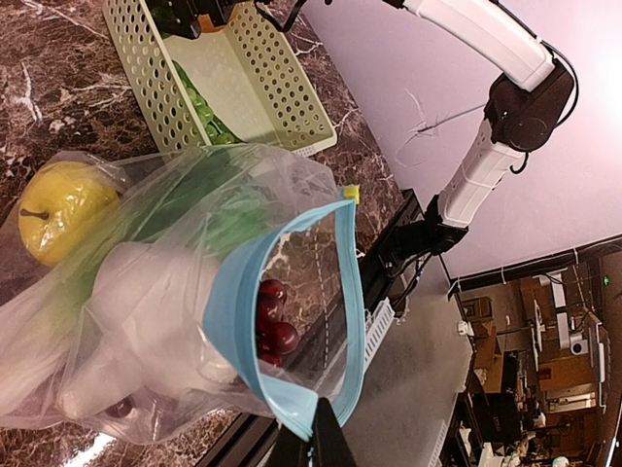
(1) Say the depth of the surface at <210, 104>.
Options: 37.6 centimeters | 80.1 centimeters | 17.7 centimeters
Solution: 37.6 centimeters
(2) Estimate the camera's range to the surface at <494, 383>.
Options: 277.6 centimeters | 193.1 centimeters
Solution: 277.6 centimeters
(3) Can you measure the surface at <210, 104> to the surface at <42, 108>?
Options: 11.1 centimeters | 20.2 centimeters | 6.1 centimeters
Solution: 20.2 centimeters
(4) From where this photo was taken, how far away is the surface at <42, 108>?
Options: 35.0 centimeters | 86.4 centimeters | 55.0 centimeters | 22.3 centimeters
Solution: 22.3 centimeters
